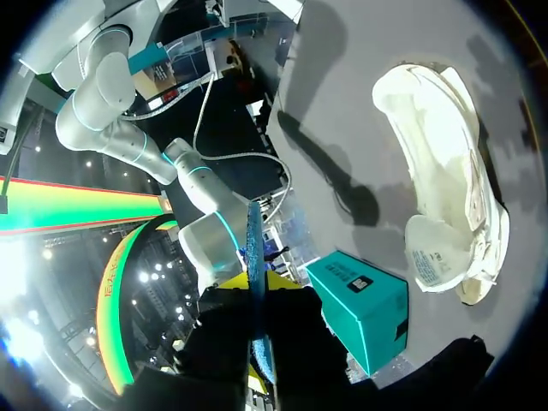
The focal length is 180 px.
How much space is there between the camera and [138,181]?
5614 mm

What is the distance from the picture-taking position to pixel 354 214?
0.436 metres

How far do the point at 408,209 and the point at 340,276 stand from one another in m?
0.292

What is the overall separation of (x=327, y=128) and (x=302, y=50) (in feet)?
0.659

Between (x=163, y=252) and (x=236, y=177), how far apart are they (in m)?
5.371

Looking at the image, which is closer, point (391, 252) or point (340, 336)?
point (391, 252)

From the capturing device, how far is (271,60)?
1.794 m

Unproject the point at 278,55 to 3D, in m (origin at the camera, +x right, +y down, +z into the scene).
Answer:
(0.143, -1.744, 1.593)

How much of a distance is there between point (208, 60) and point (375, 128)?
5.641 meters

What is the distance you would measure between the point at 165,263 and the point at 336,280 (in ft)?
21.778

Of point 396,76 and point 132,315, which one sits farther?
point 132,315

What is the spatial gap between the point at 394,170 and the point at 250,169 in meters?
1.839

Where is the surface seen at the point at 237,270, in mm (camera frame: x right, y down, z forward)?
(-57, 130, 337)

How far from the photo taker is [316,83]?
1.087ft

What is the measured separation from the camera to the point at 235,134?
7.101 ft

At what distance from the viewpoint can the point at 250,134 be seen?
2.227m

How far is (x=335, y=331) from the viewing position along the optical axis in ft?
1.762

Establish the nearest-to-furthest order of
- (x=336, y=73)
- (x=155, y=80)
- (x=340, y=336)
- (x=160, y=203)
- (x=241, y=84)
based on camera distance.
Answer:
(x=336, y=73) → (x=340, y=336) → (x=241, y=84) → (x=155, y=80) → (x=160, y=203)

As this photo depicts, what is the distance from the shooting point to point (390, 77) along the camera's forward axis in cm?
9.2

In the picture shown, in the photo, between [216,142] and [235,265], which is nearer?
[235,265]

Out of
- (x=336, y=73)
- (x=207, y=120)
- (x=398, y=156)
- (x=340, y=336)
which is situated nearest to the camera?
(x=398, y=156)

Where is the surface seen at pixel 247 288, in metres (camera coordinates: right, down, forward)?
(-0.011, 0.048, 0.095)

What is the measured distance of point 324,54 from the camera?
0.249 meters
